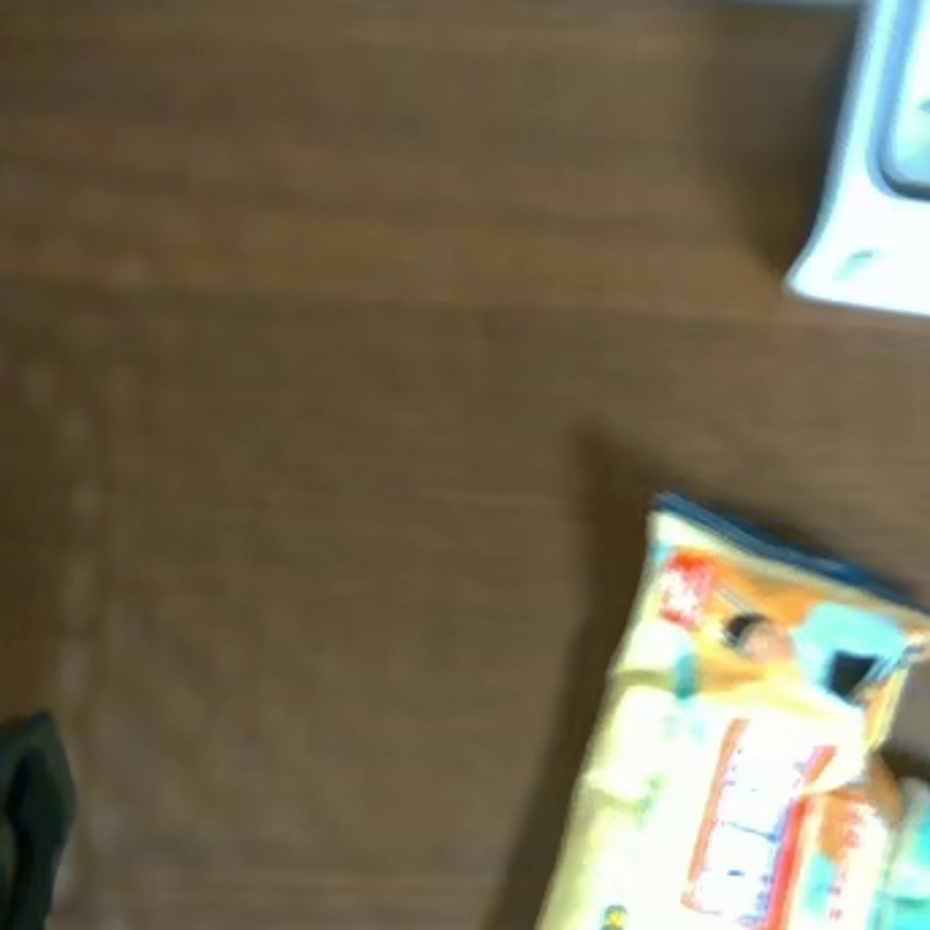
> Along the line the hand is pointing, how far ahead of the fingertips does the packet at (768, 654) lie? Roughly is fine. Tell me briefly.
Close to 0.19 m.
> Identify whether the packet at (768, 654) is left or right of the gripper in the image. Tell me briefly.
Going by the photo, right.
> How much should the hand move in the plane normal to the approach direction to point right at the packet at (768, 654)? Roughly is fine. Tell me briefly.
The gripper should go 0.10 m right and 0.14 m down.
